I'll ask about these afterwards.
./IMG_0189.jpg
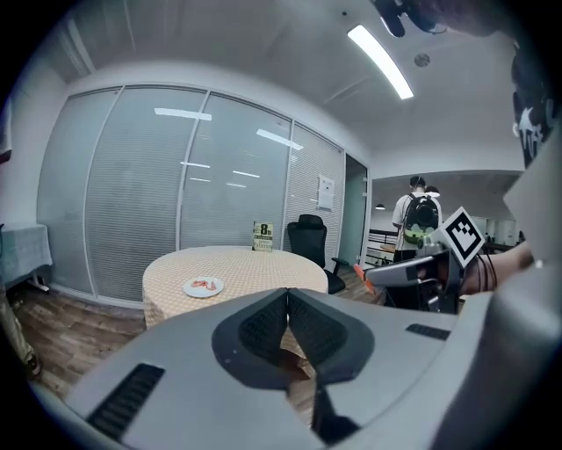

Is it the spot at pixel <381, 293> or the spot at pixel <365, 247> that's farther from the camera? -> the spot at pixel <365, 247>
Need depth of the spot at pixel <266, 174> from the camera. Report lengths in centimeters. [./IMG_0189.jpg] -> approx. 141 cm
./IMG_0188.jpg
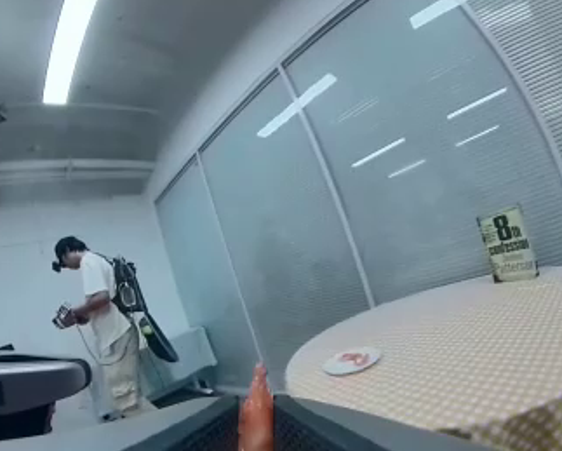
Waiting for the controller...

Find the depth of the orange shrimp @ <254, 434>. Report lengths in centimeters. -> approx. 9 cm
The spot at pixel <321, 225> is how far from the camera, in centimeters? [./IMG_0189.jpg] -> approx. 157 cm
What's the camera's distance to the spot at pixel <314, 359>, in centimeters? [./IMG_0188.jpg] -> approx. 74 cm
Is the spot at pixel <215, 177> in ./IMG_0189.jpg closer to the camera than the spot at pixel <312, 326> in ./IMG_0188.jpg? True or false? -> true
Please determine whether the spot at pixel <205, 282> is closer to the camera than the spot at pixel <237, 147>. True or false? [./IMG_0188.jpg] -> false
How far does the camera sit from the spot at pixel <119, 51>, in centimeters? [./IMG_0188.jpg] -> approx. 207 cm
